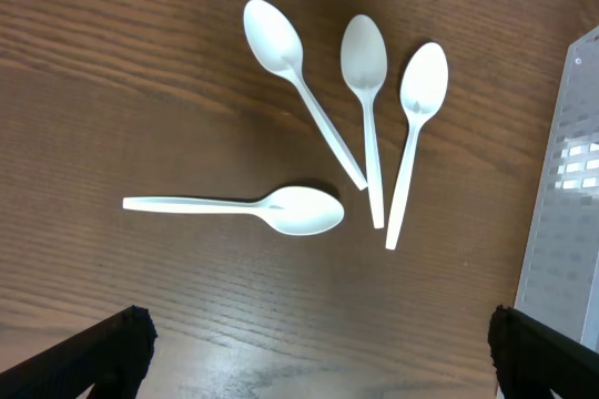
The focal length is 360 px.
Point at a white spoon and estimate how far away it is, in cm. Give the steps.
Location: (298, 210)
Endpoints: (143, 211), (343, 211)
Apparent size = 343 - 143 = 200 px
Actual size ≈ 15.4 cm
Depth = focal length * actual size / apparent size = 360 * 15.4 / 200 = 27.7 cm
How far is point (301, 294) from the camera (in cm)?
28.8
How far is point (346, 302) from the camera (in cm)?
29.2
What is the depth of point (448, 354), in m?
0.299
